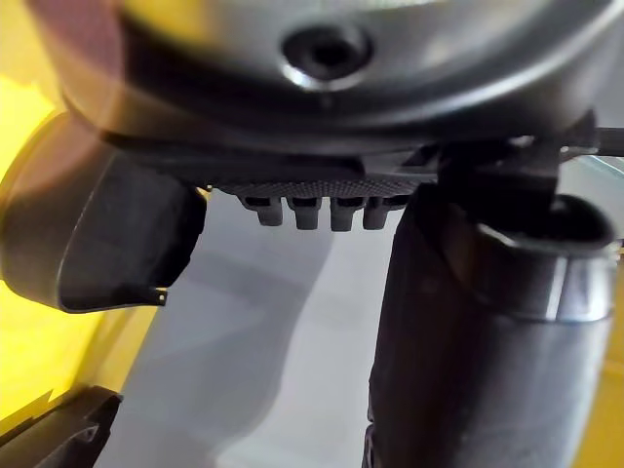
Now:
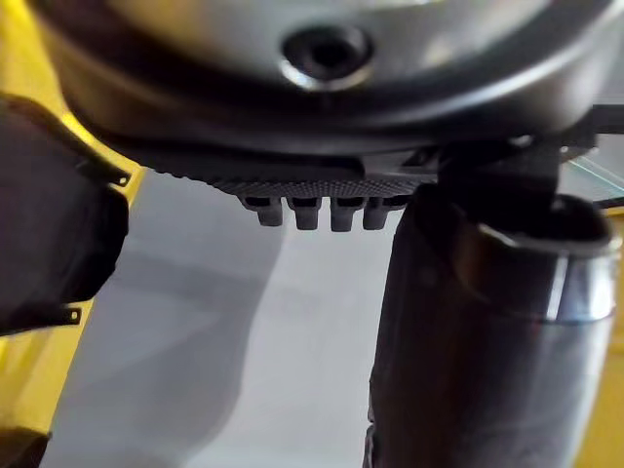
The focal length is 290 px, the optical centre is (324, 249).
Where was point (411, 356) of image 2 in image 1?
on the gripper
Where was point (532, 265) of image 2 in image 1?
on the gripper
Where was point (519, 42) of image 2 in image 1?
on the gripper
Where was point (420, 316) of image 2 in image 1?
on the gripper
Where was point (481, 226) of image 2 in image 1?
on the gripper
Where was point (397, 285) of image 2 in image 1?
on the gripper
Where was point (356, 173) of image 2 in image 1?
on the gripper
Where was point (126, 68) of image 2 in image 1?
on the gripper
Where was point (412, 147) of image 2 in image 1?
on the gripper
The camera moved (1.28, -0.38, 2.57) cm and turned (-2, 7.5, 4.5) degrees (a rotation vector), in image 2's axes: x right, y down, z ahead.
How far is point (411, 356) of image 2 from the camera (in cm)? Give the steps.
In image 1: it moves with the camera, so can't triangulate
Depth by eye ≈ 6.1 cm
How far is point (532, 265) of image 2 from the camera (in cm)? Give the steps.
In image 1: it moves with the camera, so can't triangulate
Depth by eye ≈ 4.3 cm
